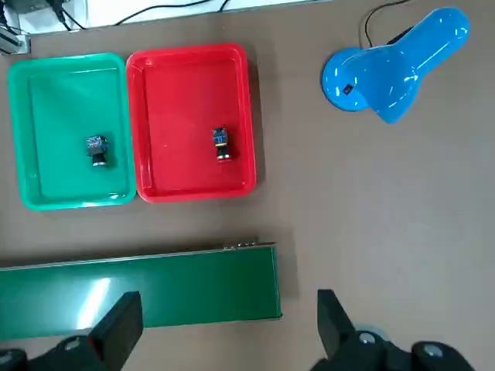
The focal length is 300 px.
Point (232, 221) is 0.00 meters above the table.
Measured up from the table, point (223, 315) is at 0.07 meters.
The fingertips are 0.53 meters off the table.
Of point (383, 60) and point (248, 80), point (383, 60) is higher.
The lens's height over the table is 0.68 meters.
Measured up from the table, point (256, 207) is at 0.00 meters.
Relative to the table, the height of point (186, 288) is 0.07 meters.
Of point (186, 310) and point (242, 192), point (186, 310) is higher.
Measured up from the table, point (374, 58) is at 0.30 meters.
